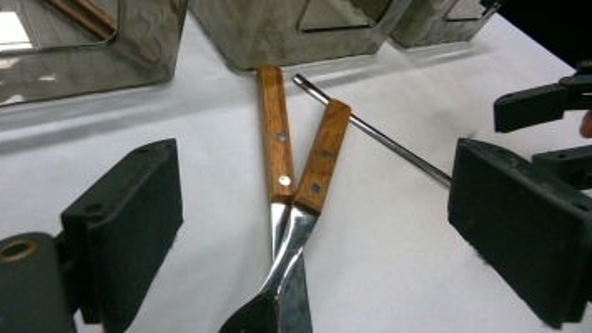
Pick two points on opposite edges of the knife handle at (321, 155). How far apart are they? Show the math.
Physical size ≈ 1.4 cm
Opposite edges: (311, 152), (336, 160)
Size in pixels = sqrt((336 - 311)^2 + (160 - 152)^2) = 26 px
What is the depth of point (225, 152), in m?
0.185
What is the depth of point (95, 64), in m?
0.164
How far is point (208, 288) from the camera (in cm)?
13.8
